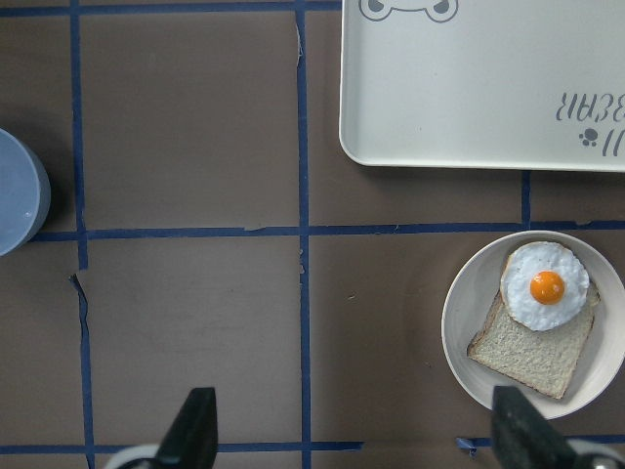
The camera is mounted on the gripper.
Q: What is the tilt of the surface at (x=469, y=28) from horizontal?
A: 0 degrees
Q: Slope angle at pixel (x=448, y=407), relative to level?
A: 0 degrees
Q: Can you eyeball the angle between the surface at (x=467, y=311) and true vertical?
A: 78 degrees
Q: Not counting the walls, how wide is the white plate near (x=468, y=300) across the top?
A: 19.4 cm
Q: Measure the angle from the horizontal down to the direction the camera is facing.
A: 87 degrees
